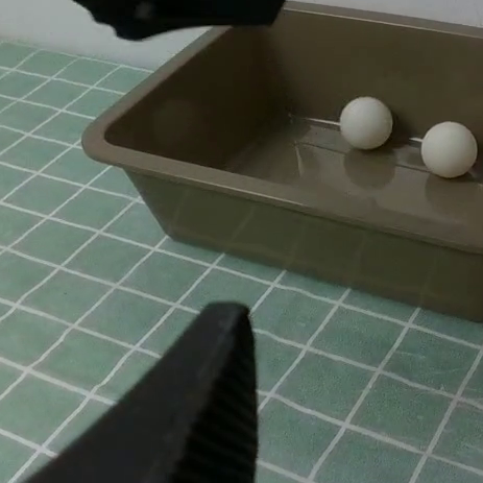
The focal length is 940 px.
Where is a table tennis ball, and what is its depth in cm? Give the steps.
Pixel: (366, 116)
Opposite edges: (347, 104), (384, 141)
Size in the image = √((384 - 347)² + (141 - 104)²) = 52 px
Real size ≈ 3.9 cm
Depth = focal length × real size / size in the image = 940 × 3.9 / 52 = 70.5 cm
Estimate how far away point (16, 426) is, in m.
0.508
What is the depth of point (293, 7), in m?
0.720
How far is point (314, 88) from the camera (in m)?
0.739
